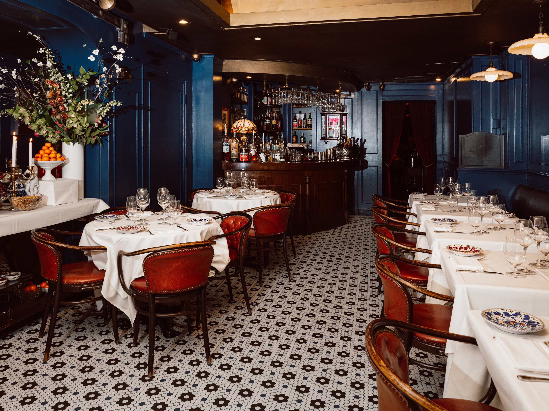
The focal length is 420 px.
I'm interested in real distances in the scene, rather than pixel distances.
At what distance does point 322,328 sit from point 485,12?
4.08m

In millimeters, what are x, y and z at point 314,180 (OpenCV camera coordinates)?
(736, -460, 7711)

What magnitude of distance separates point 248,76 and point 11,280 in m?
5.50

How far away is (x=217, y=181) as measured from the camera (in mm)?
5707

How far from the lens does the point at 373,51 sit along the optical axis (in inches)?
268

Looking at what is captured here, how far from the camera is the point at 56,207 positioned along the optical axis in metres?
4.07

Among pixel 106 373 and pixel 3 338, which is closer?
pixel 106 373

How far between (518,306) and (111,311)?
2.93 m

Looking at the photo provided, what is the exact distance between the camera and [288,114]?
10.2m

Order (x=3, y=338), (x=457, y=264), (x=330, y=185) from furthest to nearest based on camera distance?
(x=330, y=185) → (x=3, y=338) → (x=457, y=264)

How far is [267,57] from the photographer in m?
7.36

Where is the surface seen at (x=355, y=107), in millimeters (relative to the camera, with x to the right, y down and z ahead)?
(1934, -2333, 9922)

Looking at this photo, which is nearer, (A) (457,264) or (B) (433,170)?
(A) (457,264)

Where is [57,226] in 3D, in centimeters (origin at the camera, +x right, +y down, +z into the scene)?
(-237, 23, 455)

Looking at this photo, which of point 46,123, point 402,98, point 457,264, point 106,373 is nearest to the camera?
point 457,264

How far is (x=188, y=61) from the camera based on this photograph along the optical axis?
6.88m

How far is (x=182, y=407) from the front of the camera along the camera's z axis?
8.17 ft

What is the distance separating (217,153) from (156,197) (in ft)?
5.42

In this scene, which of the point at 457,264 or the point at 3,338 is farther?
the point at 3,338

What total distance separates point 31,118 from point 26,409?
2.88 m

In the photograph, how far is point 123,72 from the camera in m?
4.79

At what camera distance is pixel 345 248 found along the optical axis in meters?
6.60

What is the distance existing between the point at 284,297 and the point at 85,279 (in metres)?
2.05
